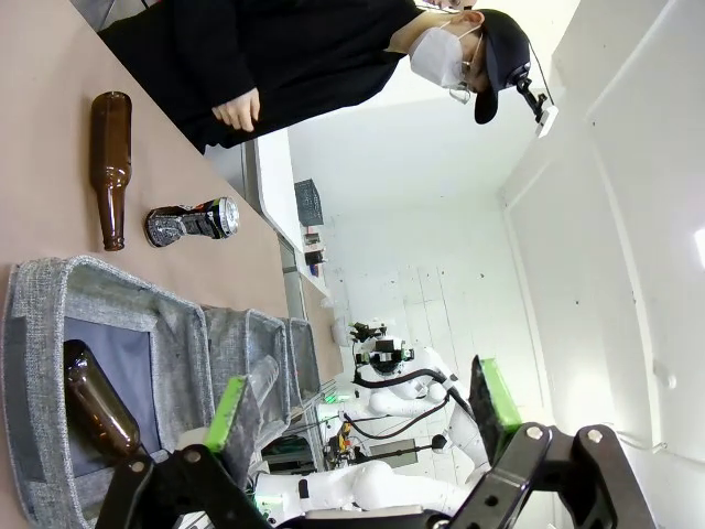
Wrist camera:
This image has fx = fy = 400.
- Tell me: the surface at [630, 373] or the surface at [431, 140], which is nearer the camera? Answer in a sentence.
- Measured from the camera, the closer of the surface at [630, 373] and the surface at [431, 140] is the surface at [630, 373].
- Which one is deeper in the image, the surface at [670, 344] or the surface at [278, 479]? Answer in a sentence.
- Of the surface at [278, 479] and the surface at [670, 344], the one with the larger depth is the surface at [670, 344].
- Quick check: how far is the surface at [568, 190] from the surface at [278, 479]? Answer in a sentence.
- distance from the surface at [568, 190] to the surface at [278, 479] is roughly 2.53 m
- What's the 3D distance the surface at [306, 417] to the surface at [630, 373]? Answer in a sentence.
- Taking depth into account, the surface at [306, 417] and the surface at [630, 373] are 2.03 m apart.
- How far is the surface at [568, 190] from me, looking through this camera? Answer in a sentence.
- The distance between the lens and the surface at [568, 190] is 2.47 m.
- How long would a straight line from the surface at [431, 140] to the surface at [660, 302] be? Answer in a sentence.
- In the real scene, the surface at [431, 140] and the surface at [660, 302] are separated by 1.98 m, point to point.
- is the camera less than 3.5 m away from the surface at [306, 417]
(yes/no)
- Yes
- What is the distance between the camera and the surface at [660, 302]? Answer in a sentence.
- As far as I can tell, the surface at [660, 302] is 1.70 m from the camera.
